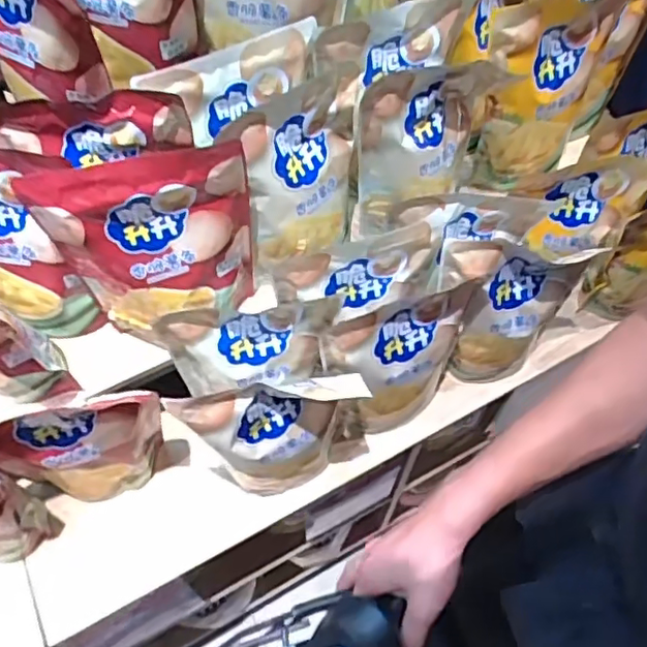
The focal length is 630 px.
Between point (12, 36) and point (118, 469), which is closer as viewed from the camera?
point (12, 36)

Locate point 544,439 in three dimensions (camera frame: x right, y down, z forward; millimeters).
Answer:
(170, 88, 491)

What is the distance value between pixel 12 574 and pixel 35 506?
0.09m

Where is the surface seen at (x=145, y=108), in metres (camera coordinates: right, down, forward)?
(-0.177, -0.215, 0.607)

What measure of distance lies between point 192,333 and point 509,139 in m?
0.47

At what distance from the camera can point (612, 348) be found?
18.51 inches

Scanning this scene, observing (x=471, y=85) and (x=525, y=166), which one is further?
(x=525, y=166)

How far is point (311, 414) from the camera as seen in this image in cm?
69.3

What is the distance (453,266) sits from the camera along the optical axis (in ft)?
2.28

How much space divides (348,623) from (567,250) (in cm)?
56.9

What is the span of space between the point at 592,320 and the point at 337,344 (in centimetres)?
48.3

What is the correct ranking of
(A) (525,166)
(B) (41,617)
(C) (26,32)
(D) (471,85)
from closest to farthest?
(C) (26,32)
(D) (471,85)
(B) (41,617)
(A) (525,166)

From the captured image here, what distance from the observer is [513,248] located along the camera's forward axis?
2.288 feet

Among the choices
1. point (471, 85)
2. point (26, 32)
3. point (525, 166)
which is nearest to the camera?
point (26, 32)

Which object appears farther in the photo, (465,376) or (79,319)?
(465,376)

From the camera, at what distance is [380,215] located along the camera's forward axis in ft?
2.58

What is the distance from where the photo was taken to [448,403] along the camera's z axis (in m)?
0.88

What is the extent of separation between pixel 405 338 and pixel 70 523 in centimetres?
48.1

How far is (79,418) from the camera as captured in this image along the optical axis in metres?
0.65

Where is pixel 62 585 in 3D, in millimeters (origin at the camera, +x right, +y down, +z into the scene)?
(-313, 311, 769)

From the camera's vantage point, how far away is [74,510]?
31.68 inches

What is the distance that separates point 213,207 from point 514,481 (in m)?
0.38

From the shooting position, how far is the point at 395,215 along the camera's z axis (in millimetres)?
717
